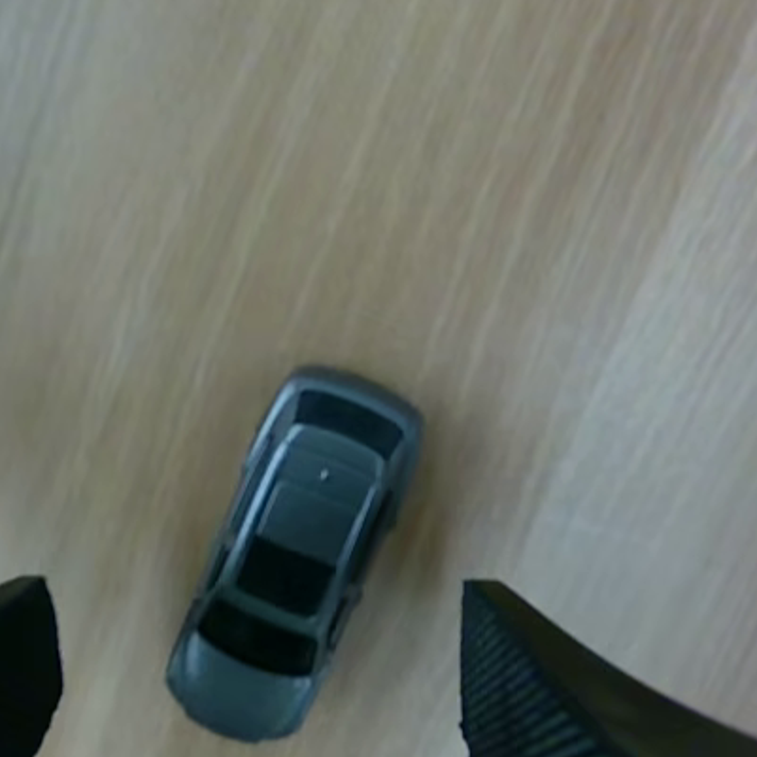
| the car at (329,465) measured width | 0.026m |
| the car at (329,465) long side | 0.068m |
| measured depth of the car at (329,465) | 0.119m |
